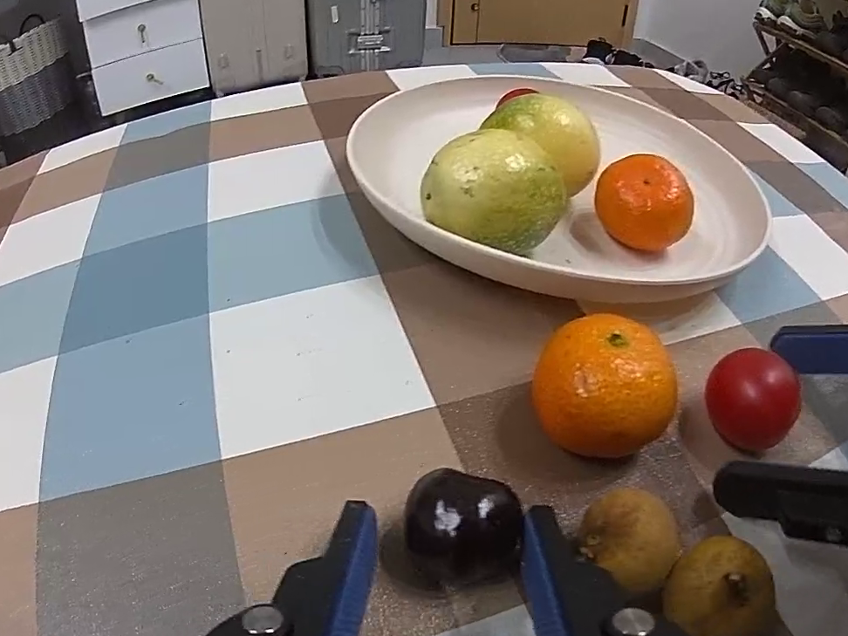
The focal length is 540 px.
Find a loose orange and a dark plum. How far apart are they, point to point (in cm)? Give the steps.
Loose orange: at (605, 385), depth ≈ 12.9 cm
Dark plum: at (463, 537), depth ≈ 11.2 cm
Gap across the image ≈ 4.8 cm
Depth gap = 12.9 − 11.2 = 1.7 cm
Total distance = √(gap across the image² + depth gap²) = √(4.8² + 1.7²) = 5.1 cm
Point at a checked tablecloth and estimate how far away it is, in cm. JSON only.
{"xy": [132, 357], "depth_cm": 16.6}
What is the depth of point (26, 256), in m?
0.204
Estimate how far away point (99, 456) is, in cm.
14.0
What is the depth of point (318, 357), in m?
0.170
